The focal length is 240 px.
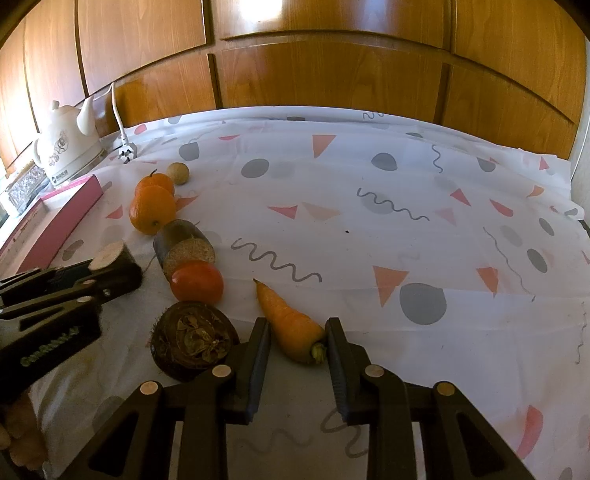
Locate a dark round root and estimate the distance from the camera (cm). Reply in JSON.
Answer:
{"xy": [194, 340], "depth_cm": 9.4}

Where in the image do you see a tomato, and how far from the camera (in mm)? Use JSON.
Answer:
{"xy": [198, 281], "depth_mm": 119}

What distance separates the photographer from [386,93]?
32.3 cm

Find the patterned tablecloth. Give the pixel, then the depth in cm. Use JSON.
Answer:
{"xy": [421, 230], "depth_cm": 17.4}

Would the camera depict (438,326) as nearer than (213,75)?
Yes

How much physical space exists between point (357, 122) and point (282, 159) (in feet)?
0.562

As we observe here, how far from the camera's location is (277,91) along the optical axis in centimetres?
35.6

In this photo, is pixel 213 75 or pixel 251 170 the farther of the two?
pixel 213 75

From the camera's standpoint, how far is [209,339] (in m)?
0.095

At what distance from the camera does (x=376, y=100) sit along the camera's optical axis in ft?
1.101

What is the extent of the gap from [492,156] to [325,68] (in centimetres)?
31.0

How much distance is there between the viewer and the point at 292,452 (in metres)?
0.073

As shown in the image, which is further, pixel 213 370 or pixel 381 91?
pixel 381 91

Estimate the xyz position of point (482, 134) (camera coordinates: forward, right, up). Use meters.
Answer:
(0.312, 0.338, 0.201)

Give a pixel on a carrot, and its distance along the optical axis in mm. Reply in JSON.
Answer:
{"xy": [291, 324], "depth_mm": 109}

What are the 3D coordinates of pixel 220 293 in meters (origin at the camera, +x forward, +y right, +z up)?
(0.125, -0.041, -0.028)

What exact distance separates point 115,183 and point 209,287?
0.254 m

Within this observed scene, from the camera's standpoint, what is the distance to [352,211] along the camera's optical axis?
19.2cm

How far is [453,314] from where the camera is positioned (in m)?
0.118

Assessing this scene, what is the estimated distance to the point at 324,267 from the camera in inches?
5.94

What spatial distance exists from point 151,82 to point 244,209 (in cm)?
41.1
